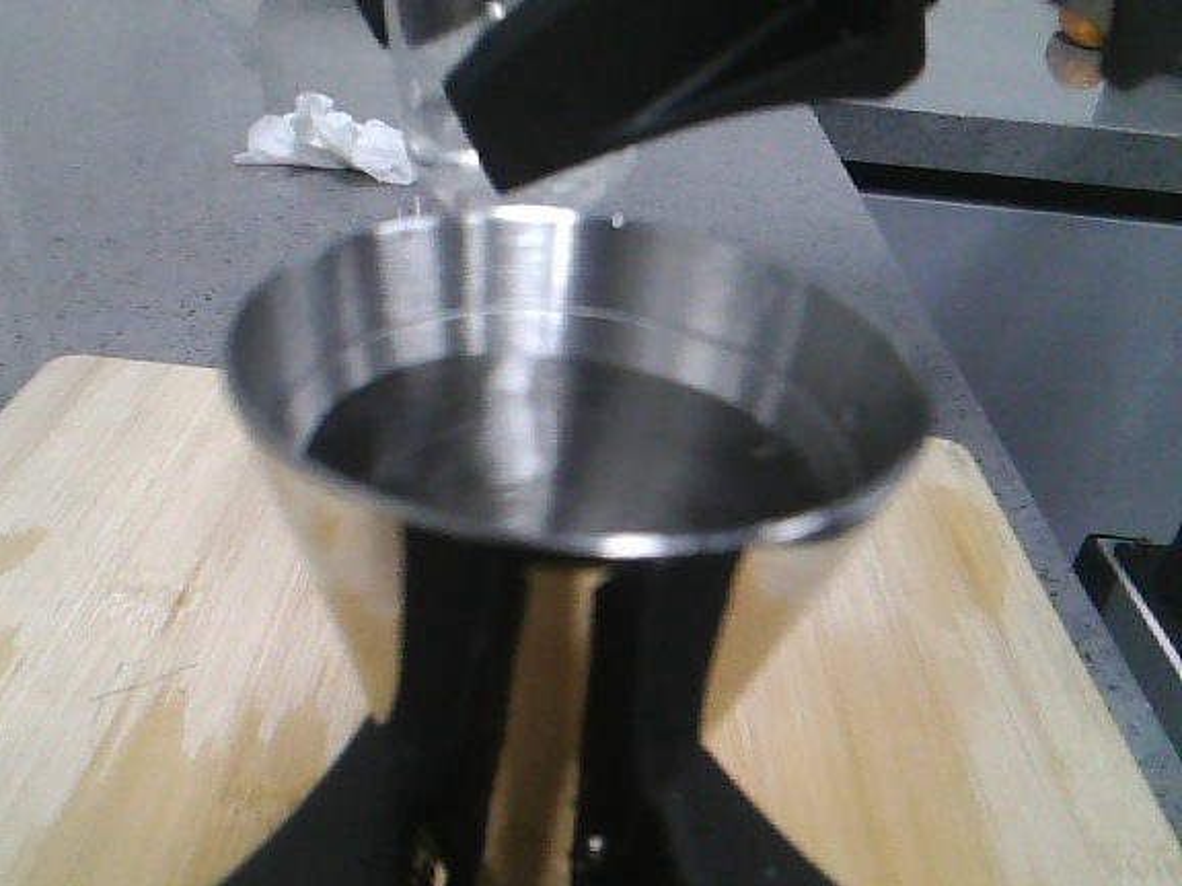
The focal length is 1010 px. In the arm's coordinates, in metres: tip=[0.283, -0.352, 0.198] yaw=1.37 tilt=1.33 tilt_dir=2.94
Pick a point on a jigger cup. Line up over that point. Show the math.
Jigger cup: pixel (576, 451)
Going straight down, the gripper lands at: (521, 740)
Gap right in the picture ≈ 0.004 m
Gap up in the picture ≈ -0.002 m
Picture right, in the arm's axes = (cos(yaw), sin(yaw)) = (cos(1.37), sin(1.37)) = (0.199, 0.980)
Picture up, in the arm's axes = (-sin(yaw), cos(yaw)) = (-0.980, 0.199)
Move = gap right × picture right + gap up × picture up = 0.004 × (0.199, 0.980) + (-0.002) × (-0.980, 0.199) = (0.003, 0.004) m
Goal = tip + move = (0.283, -0.352) + (0.003, 0.004) = (0.286, -0.348) m
Distance to move = √(0.003² + 0.004²) = 0.005 m
Lined up before moving (within 0.02 m)? 0.005 < 0.02, so yes
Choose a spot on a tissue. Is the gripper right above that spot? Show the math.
Tissue: pixel (315, 134)
Going straight down, the gripper lands at: (521, 740)
Gap right in the picture ≈ -0.096 m
Gap up in the picture ≈ 0.412 m
Picture right, in the arm's axes = (cos(yaw), sin(yaw)) = (cos(1.37), sin(1.37)) = (0.199, 0.980)
Picture up, in the arm's axes = (-sin(yaw), cos(yaw)) = (-0.980, 0.199)
Move = gap right × picture right + gap up × picture up = -0.096 × (0.199, 0.980) + 0.412 × (-0.980, 0.199) = (-0.423, -0.012) m
Goal = tip + move = (0.283, -0.352) + (-0.423, -0.012) = (-0.140, -0.364) m
Distance to move = √((-0.423)² + (-0.012)²) = 0.423 m
Lined up (within 0.02 m)? 0.423 ≥ 0.02, so no
